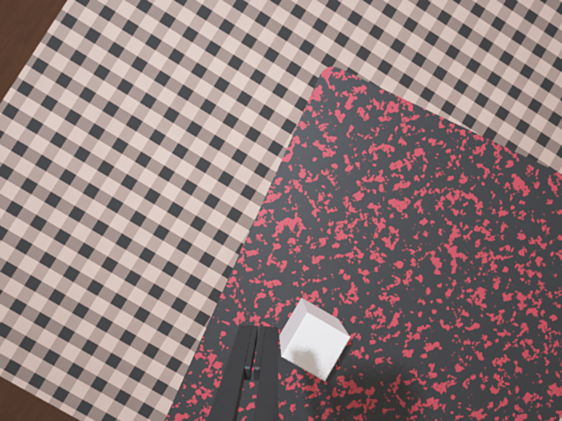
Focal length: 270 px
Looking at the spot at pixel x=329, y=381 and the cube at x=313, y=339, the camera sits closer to the cube at x=313, y=339.
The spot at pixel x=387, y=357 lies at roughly twenty-four centimetres from the camera.
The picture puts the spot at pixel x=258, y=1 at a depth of twenty-four centimetres.
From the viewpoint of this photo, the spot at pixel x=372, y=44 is twenty-four centimetres away.
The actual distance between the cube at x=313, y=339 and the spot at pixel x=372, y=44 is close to twenty-five centimetres.
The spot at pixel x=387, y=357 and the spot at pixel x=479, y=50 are twenty-nine centimetres apart.
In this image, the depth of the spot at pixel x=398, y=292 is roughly twenty-four centimetres.
